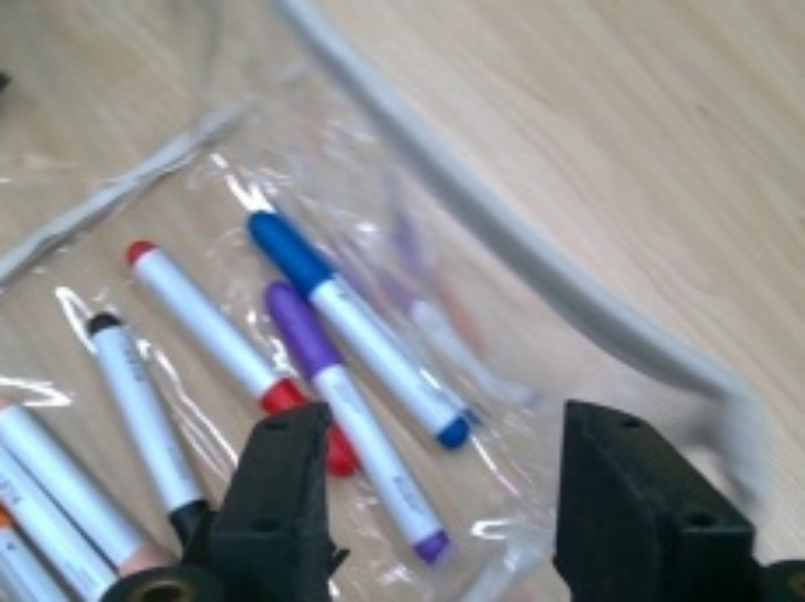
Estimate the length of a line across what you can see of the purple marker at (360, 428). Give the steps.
True size ≈ 13.2 cm
Edges: (272, 284), (439, 555)
Apparent size = √((439 - 272)² + (555 - 284)²) = 318 px
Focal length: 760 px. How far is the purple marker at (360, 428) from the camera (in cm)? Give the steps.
Depth = focal length · true size / apparent size = 760 · 13.2 / 318 = 31.5 cm
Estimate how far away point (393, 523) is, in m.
0.312
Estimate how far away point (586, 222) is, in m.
0.357
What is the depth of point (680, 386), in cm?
11.7
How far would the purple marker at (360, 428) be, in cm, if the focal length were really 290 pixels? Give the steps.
Depth = focal length · true size / apparent size = 290 · 13.2 / 318 = 12.0 cm
